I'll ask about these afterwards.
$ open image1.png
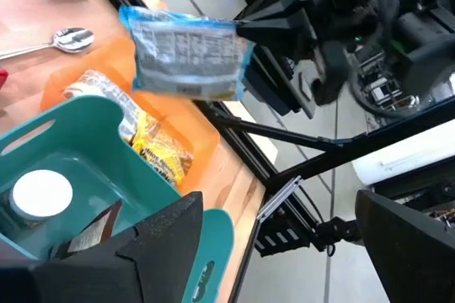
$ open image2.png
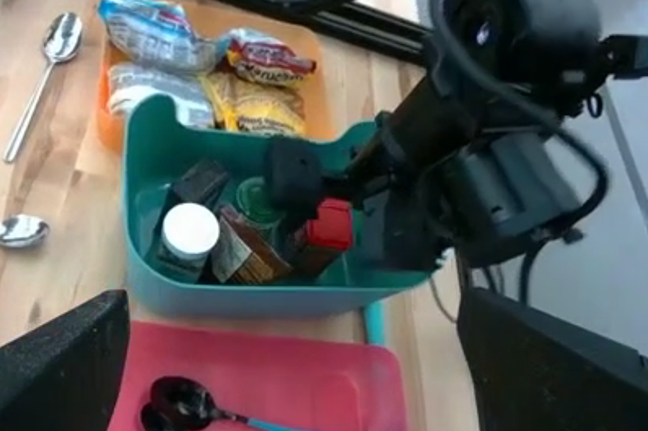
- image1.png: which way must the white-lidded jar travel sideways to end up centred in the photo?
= right
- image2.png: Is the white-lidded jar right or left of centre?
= left
